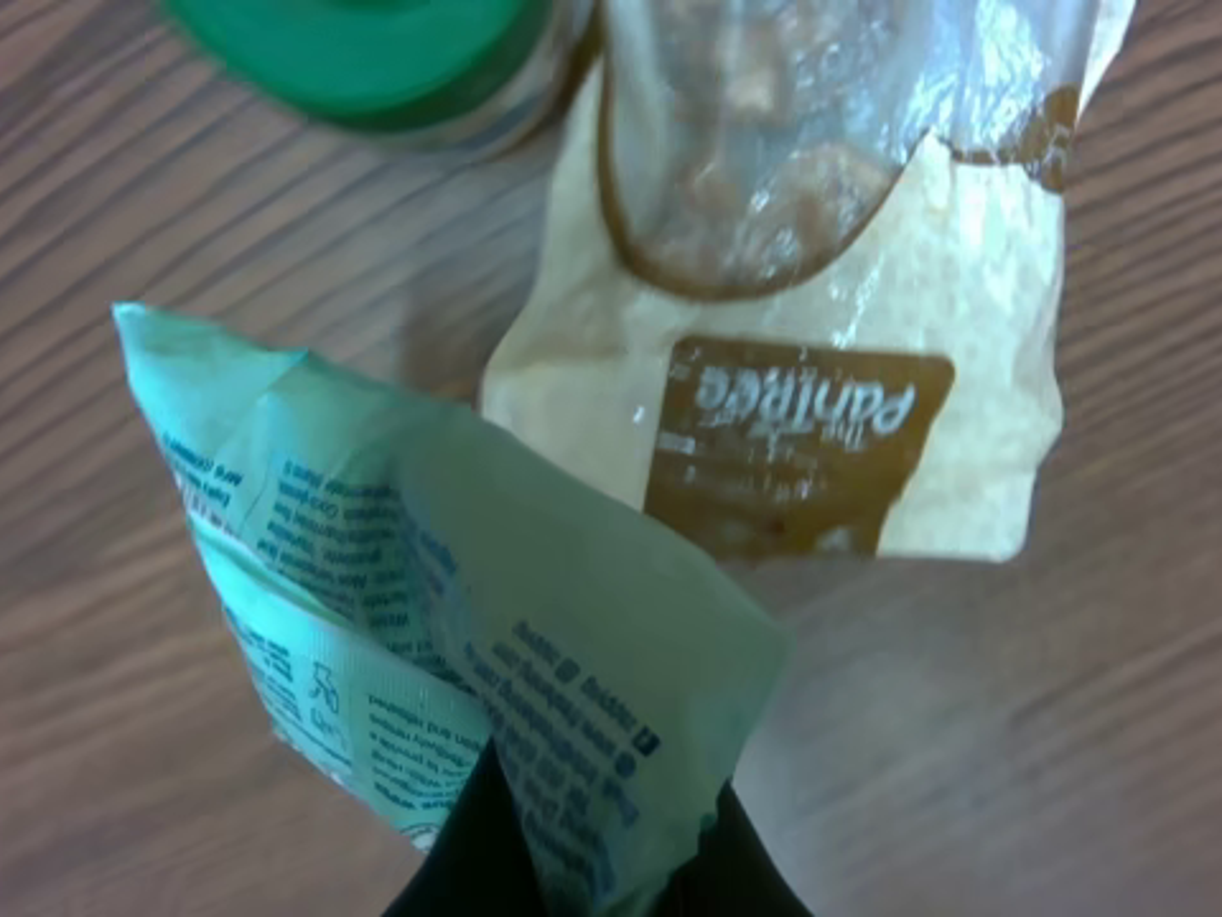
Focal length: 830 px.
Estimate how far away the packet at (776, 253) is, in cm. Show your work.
Actual size ≈ 12.6 cm
Opposite edges: (548, 215), (1058, 301)
Size in the image = √((1058 − 548)² + (301 − 215)²) = 517 px
Depth = focal length × actual size ÷ size in the image = 830 × 12.6 ÷ 517 = 20.2 cm
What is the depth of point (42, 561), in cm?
23.0
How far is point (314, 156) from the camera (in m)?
0.209
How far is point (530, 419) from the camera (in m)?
0.209
